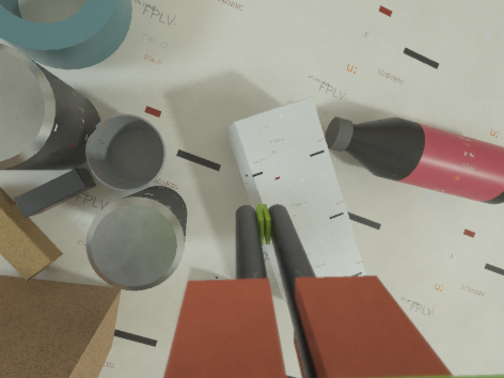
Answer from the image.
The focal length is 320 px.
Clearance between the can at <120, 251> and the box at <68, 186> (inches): 1.4 in
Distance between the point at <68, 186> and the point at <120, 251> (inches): 4.9 in
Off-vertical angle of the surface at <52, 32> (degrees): 90 degrees
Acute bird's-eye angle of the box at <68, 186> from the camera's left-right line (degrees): 27 degrees
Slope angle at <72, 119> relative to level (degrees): 90 degrees
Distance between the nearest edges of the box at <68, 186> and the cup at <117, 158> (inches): 0.8 in
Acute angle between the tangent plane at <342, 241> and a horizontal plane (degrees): 0 degrees
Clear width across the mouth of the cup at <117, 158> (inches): 2.2 in
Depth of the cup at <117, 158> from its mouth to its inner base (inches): 2.2 in
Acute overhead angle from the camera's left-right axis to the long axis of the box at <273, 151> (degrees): 71 degrees
